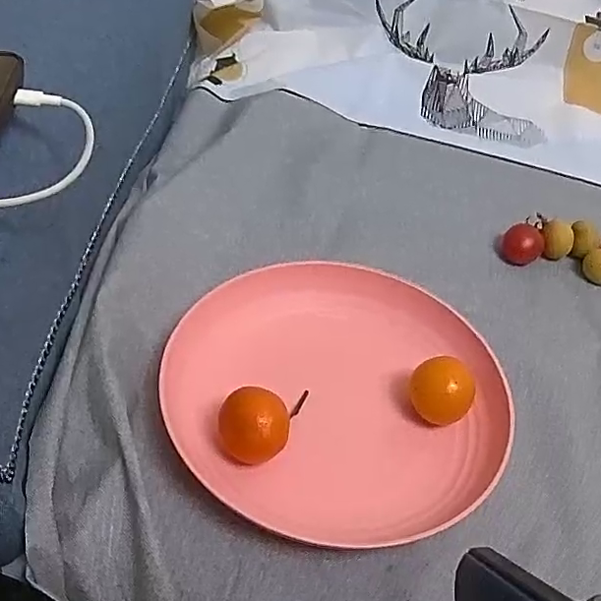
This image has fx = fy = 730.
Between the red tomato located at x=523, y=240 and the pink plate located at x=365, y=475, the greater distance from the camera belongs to the red tomato.
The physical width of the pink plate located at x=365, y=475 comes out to 19.7 cm.
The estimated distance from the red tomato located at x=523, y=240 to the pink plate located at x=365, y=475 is 24.4 cm.
